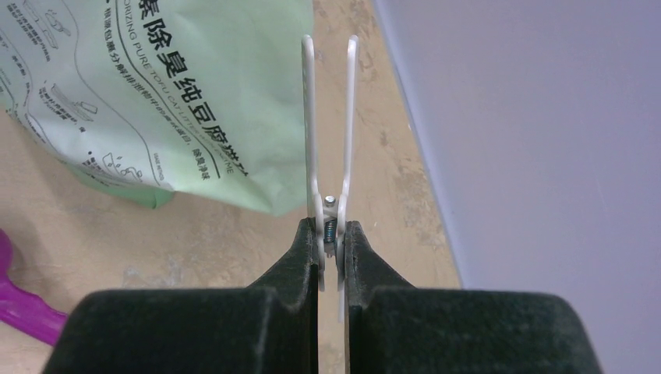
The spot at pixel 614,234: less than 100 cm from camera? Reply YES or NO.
YES
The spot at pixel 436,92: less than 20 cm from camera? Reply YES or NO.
NO
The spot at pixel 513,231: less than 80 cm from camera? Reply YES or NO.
YES
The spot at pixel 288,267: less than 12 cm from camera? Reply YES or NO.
YES
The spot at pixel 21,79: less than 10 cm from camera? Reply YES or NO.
NO
